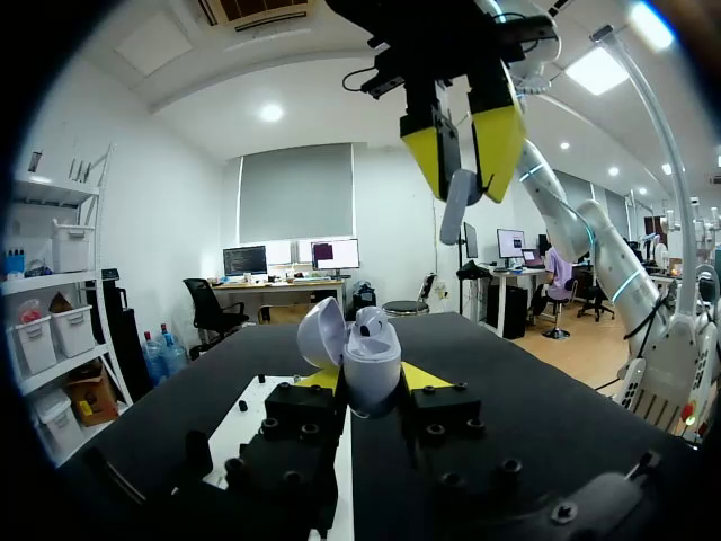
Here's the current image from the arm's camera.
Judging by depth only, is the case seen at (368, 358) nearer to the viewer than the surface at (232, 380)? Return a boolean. true
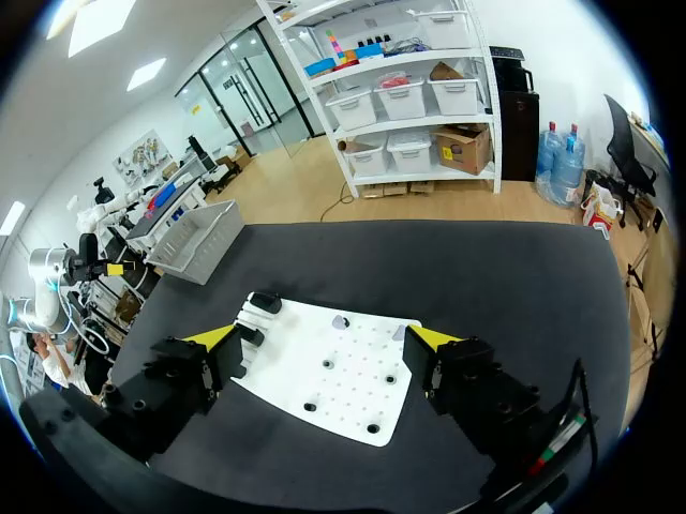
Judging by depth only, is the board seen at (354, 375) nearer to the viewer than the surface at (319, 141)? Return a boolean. true
